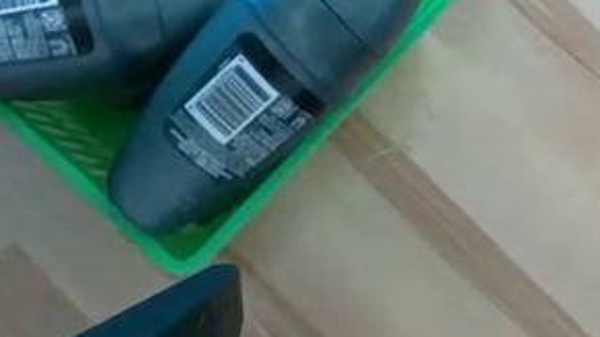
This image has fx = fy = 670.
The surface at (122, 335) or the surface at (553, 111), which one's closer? the surface at (122, 335)
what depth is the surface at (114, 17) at ~0.207m
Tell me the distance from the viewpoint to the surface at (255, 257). ~0.263m
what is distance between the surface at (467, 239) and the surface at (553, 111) ~0.066m
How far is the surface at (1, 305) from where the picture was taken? ~0.265m
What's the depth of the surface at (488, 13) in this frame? ~0.281m
